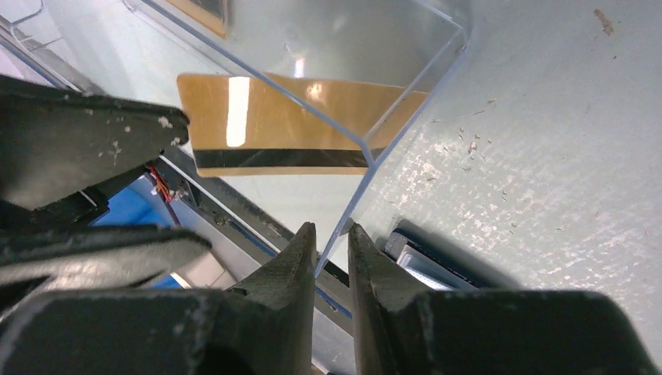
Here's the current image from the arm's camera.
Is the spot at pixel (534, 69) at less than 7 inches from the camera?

Yes.

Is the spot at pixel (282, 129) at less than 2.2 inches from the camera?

No.

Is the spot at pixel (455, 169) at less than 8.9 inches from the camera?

Yes.

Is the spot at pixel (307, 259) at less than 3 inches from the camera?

No.

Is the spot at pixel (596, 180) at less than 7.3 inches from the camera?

Yes.

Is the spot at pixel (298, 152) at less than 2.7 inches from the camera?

No.

